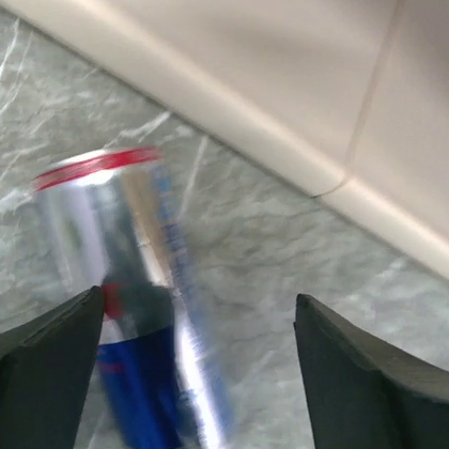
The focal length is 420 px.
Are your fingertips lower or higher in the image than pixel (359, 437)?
higher

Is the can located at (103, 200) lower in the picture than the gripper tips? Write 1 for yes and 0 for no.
0

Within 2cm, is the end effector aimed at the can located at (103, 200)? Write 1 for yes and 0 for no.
0

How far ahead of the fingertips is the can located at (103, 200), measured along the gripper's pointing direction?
0.029m

